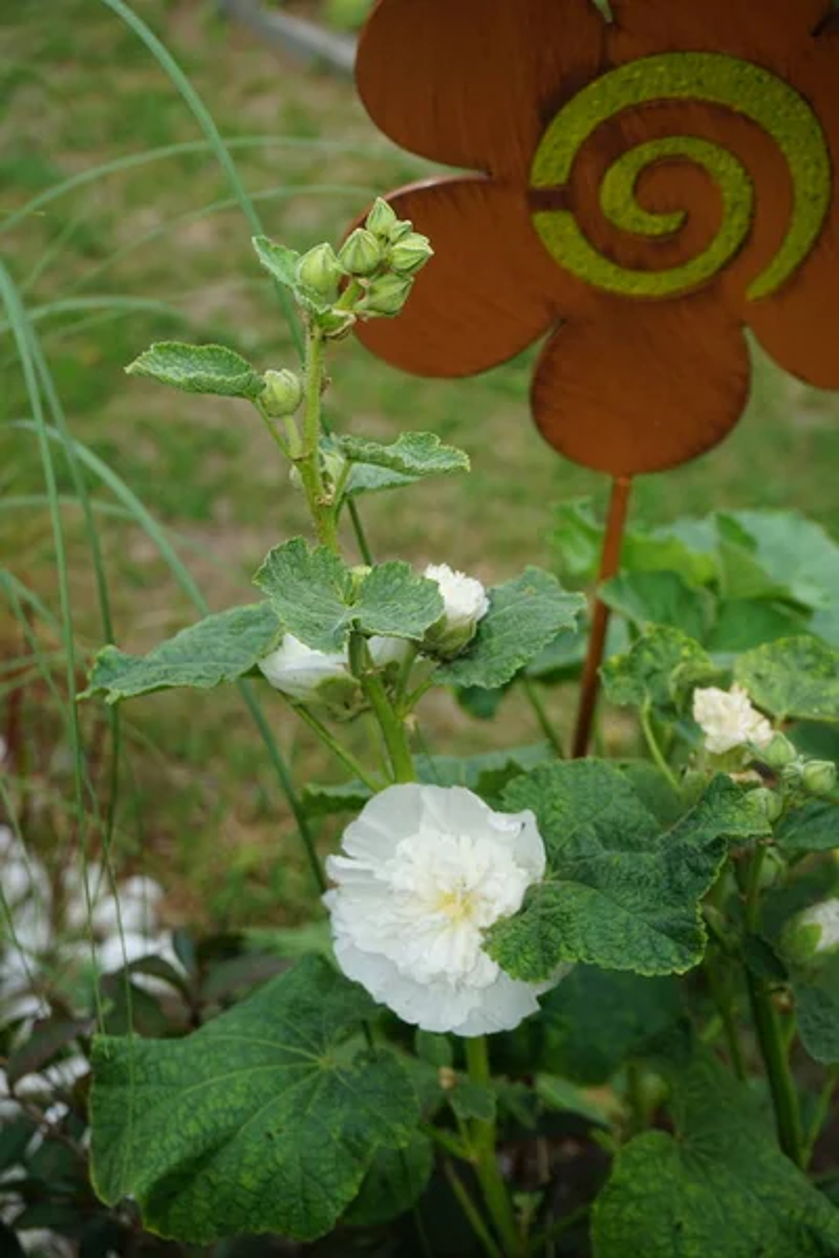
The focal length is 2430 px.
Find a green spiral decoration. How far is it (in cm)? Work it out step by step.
Position in the image: (699, 152)
Opposite edges: (535, 187), (827, 149)
Size in the image = √((827 - 535)² + (187 - 149)²) = 294 px
Actual size ≈ 13.3 cm
Distance = focal length × actual size / size in the image = 2430 × 13.3 / 294 = 109.9 cm
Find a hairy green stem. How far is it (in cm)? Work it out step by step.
Position in the image: (770, 1034)
Opposite edges: (754, 854), (796, 1164)
Size in the image = √((796 - 754)² + (1164 - 854)²) = 313 px
Actual size ≈ 13.8 cm
Distance = focal length × actual size / size in the image = 2430 × 13.8 / 313 = 107.1 cm
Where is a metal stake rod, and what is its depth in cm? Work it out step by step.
Position in the image: (600, 613)
Opposite edges: (577, 757), (624, 476)
Size in the image = √((624 - 577)² + (757 - 476)²) = 285 px
Actual size ≈ 14.6 cm
Distance = focal length × actual size / size in the image = 2430 × 14.6 / 285 = 124.5 cm
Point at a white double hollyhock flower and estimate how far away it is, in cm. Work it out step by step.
Position in the image: (435, 906)
Opposite edges: (420, 787), (449, 1030)
Size in the image = √((449 - 420)² + (1030 - 787)²) = 245 px
Actual size ≈ 9.5 cm
Distance = focal length × actual size / size in the image = 2430 × 9.5 / 245 = 94.2 cm
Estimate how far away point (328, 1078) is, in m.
1.027
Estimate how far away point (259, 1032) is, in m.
1.052
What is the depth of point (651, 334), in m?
1.165
